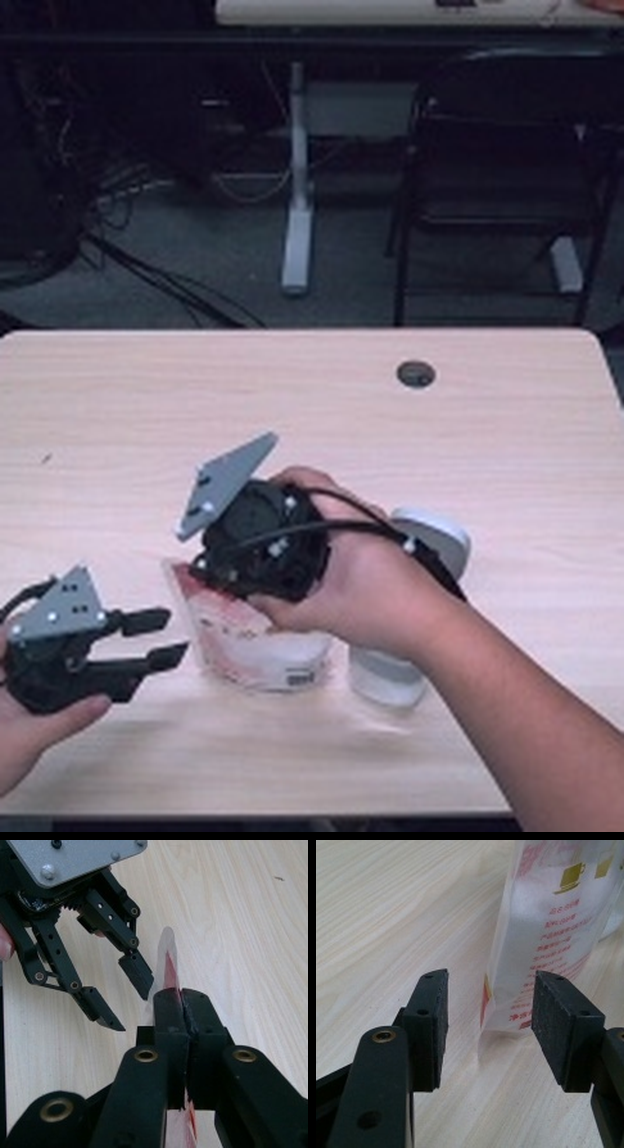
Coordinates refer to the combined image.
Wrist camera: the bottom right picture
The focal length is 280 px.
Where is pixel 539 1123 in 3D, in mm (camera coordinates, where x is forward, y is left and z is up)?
(160, -40, -74)

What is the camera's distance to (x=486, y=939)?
0.248 m

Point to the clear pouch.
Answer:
(559,922)

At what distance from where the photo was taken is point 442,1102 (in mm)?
163

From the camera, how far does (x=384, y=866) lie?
1.007 feet

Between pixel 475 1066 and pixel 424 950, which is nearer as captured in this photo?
pixel 475 1066

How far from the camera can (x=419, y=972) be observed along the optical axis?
0.220m

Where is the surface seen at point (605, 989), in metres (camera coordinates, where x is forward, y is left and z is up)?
(0.224, -0.110, 0.004)

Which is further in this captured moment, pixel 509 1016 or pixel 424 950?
pixel 424 950

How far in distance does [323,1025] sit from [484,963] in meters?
0.128

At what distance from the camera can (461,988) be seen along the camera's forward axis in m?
0.215

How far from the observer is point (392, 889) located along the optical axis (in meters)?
0.283

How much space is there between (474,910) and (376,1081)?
23.9 cm

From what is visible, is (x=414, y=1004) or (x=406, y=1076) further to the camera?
(x=414, y=1004)

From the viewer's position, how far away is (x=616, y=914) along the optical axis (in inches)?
9.47

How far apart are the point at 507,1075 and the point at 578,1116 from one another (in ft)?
0.154

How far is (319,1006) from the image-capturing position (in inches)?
7.70
